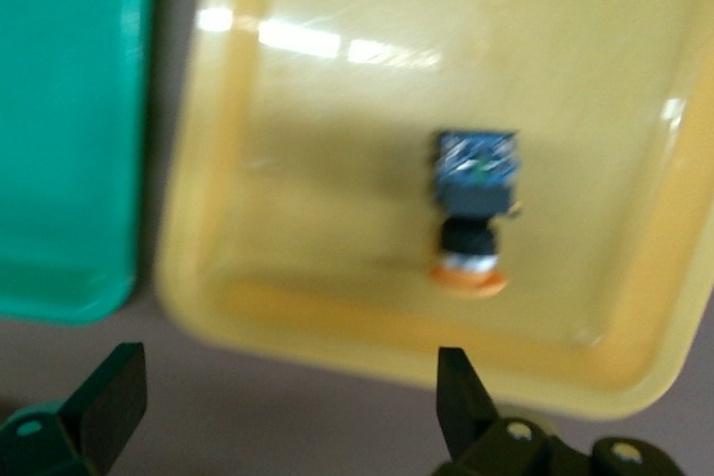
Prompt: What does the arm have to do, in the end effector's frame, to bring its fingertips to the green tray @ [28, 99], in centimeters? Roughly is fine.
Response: 14 cm left / 9 cm up / 10 cm forward.

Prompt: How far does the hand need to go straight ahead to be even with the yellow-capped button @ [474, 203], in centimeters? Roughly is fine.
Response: 7 cm.

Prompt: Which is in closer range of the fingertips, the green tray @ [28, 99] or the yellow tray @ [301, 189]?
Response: The yellow tray.

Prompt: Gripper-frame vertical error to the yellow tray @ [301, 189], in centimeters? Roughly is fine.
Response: 4 cm up.

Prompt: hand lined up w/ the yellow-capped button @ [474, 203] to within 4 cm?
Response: No.

